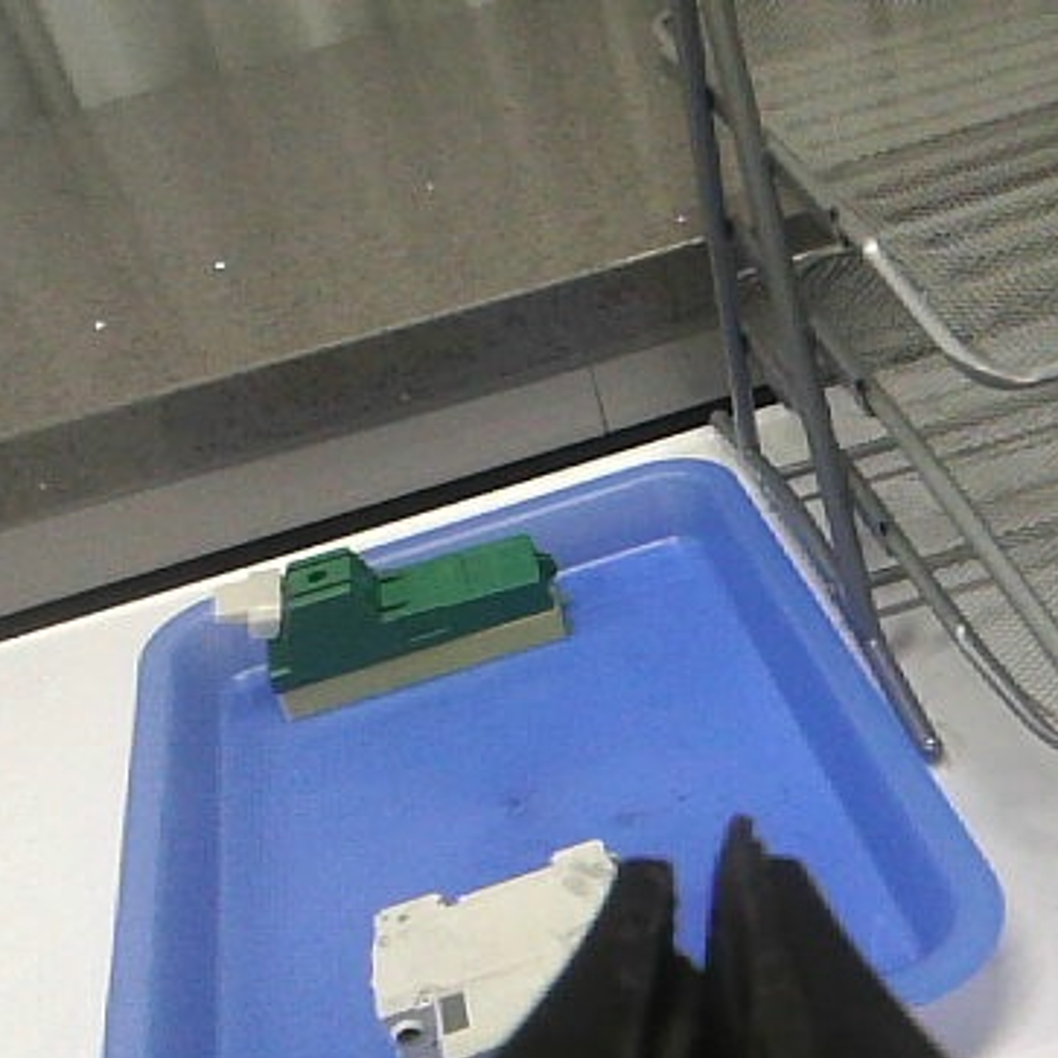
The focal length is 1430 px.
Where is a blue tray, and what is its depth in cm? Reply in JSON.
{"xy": [703, 698], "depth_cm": 54.0}
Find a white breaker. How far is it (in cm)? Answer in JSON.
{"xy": [464, 963], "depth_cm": 41.0}
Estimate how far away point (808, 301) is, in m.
0.491
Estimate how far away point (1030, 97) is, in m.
0.556
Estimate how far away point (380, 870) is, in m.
0.500
